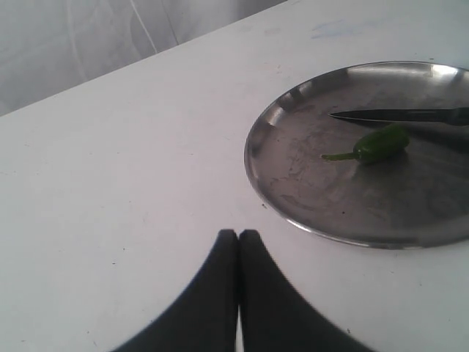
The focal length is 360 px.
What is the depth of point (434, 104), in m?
0.346
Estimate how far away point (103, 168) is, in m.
0.411
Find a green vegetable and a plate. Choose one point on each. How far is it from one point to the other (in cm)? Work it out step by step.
Green vegetable: at (379, 144), depth ≈ 28.2 cm
Plate: at (406, 201), depth ≈ 26.2 cm
Difference across the image ≈ 4.3 cm
Depth difference = 28.2 - 26.2 = 2.0 cm
Total distance = √(difference across the image² + depth difference²) = √(4.3² + 2.0²) = 4.7 cm
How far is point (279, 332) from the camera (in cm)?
6.4
